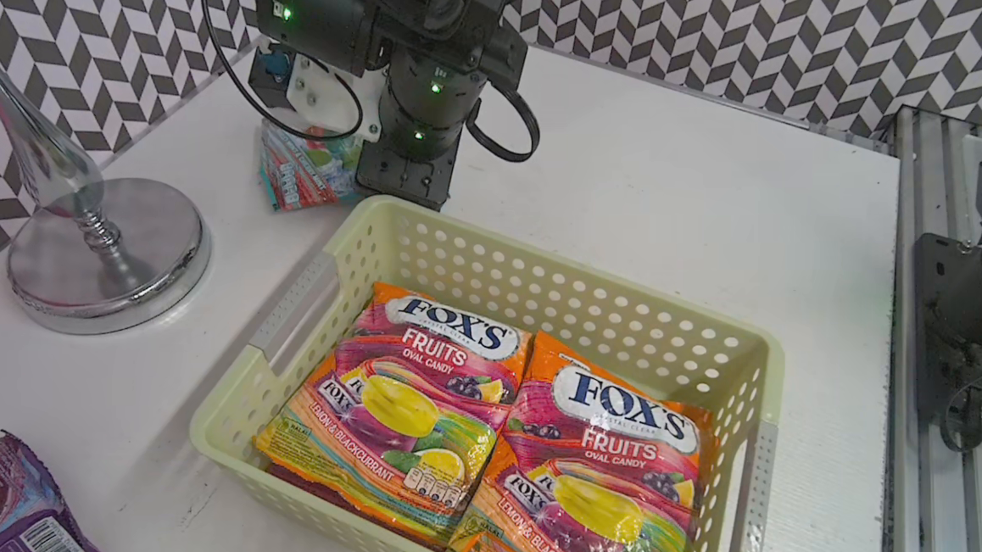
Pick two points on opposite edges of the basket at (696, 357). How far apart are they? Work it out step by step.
Real span ≈ 29.0 cm
Edges: (278, 302), (763, 542)
Span in the image = √((763 − 278)² + (542 − 302)²) = 541 px
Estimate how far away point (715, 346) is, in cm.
36.8
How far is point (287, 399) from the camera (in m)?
0.368
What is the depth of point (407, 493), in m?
0.324
